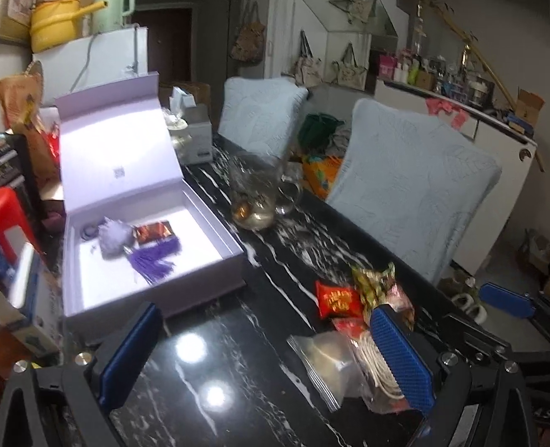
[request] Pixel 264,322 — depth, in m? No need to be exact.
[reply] Maybe 0.28m.
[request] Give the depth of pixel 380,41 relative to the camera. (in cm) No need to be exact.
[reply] 198cm.
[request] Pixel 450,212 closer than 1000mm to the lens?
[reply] yes
